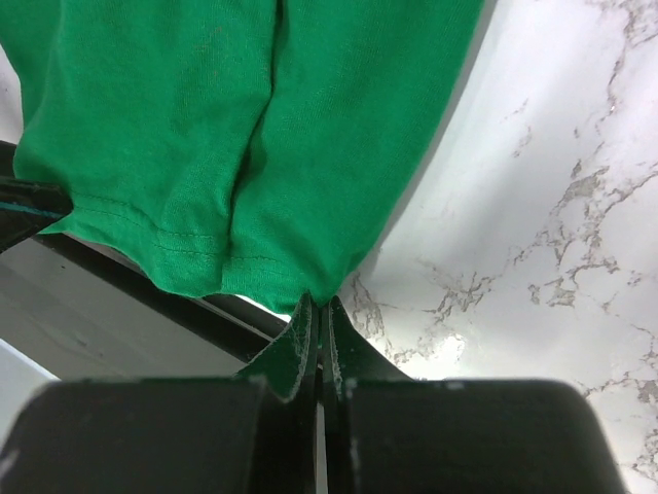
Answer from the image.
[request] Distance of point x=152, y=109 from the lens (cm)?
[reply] Roughly 13.6 centimetres from the viewpoint.
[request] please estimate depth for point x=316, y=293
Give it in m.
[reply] Point x=316, y=293 sits about 0.133 metres away.
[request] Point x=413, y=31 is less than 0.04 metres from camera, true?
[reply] No.
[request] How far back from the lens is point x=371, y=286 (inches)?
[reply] 5.6 inches or so.
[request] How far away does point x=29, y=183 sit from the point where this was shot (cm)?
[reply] Maybe 15.5 centimetres.
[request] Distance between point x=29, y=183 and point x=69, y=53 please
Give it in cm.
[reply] The distance is about 5.3 centimetres.
